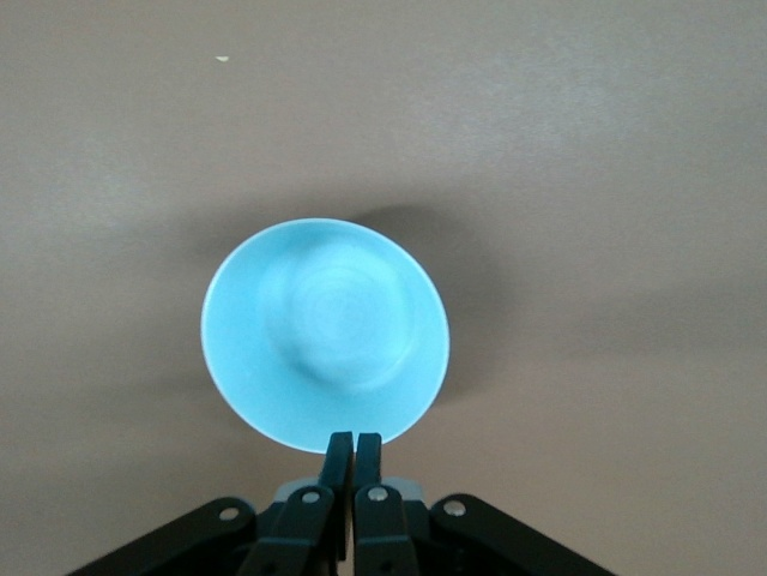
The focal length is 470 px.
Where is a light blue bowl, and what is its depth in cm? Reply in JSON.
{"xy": [326, 339], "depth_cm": 26.0}
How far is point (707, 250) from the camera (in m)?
0.23
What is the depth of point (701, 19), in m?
0.21
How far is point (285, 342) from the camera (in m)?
0.26
